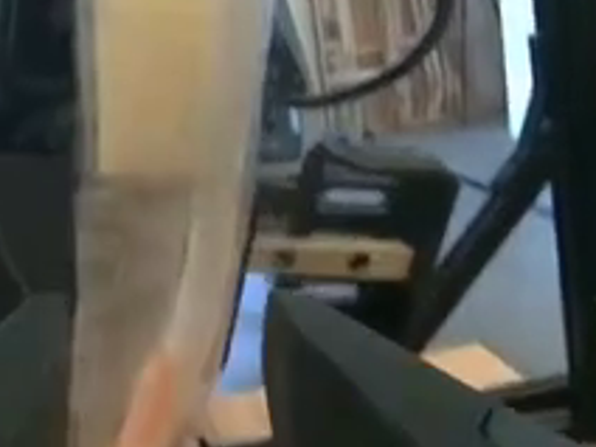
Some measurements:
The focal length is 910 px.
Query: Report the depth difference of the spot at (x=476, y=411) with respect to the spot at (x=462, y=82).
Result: -4655 millimeters
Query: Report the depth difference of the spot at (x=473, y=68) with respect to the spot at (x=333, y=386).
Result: 4632 millimeters
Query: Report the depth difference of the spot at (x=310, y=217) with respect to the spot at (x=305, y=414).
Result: 140 millimeters
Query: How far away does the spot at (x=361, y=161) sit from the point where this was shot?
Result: 233 millimeters
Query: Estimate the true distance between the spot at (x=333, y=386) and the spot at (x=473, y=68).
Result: 4770 millimeters
